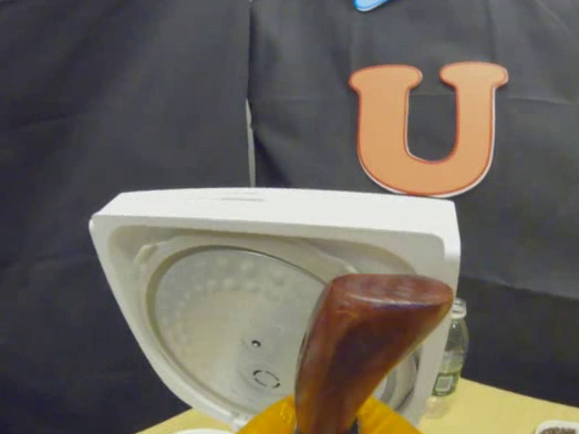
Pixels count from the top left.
point (161, 317) z-depth:
22.9 cm
depth of point (26, 312):
73.2 cm
nearer item, point (195, 269) vs point (188, 341):
Point (195, 269)
d(point (131, 308), point (195, 269)):
7.5 cm
farther from camera (point (131, 308) vs point (73, 246)):
Point (73, 246)
